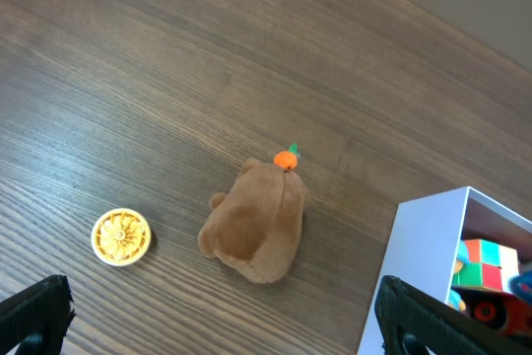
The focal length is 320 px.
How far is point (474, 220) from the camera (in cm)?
33.4
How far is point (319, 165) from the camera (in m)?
0.378
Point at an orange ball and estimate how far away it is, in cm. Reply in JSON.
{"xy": [285, 159], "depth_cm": 31.5}
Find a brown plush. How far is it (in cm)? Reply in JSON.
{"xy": [249, 236], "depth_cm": 25.2}
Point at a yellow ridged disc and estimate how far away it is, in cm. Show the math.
Position in the image: (120, 233)
Edges: (92, 237), (150, 237)
Span in pixels = 150 - 92 = 58 px
Physical span ≈ 5.0 cm
Distance = focal length × physical span / span in pixels = 320 × 5.0 / 58 = 27.6 cm
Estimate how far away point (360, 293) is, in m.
0.346
